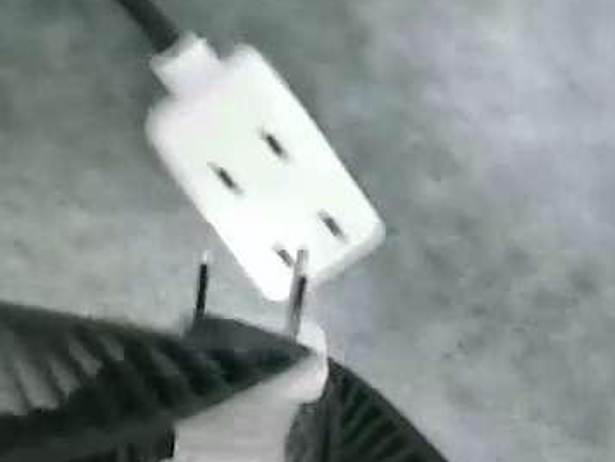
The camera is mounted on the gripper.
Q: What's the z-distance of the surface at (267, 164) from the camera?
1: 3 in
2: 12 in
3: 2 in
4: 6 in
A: 4
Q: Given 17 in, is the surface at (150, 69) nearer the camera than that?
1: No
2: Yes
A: 2
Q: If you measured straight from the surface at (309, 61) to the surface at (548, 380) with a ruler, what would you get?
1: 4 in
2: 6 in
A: 1
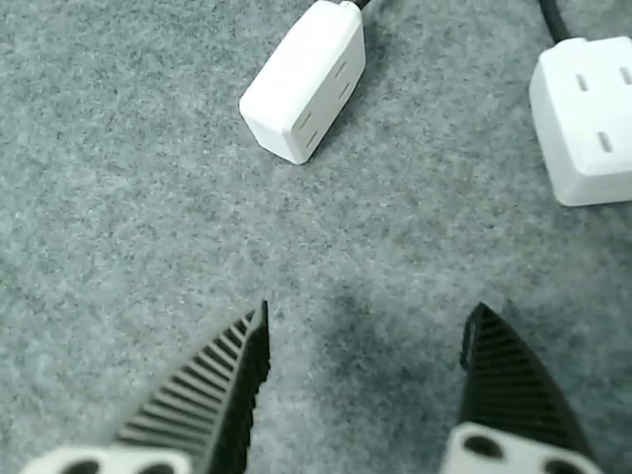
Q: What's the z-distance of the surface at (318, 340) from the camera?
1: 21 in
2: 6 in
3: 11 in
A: 2
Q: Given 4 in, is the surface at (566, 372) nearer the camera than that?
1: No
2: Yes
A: 1
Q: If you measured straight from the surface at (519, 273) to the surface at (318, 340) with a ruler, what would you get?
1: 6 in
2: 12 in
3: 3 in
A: 3
